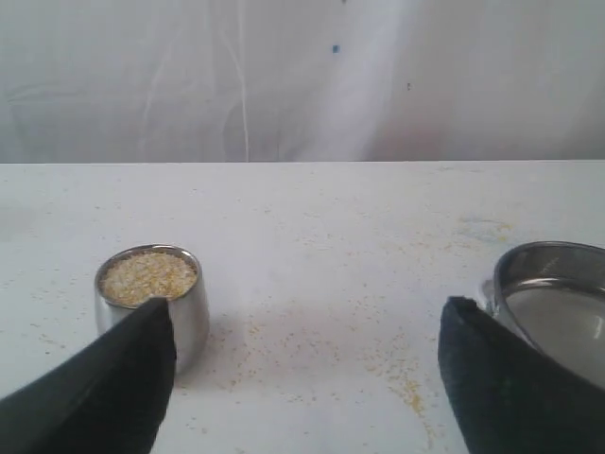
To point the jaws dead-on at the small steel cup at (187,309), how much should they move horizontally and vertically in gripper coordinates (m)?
You'd move 0.075 meters to the left and 0.096 meters down.
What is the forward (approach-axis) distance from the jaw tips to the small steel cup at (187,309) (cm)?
15.7 centimeters more.
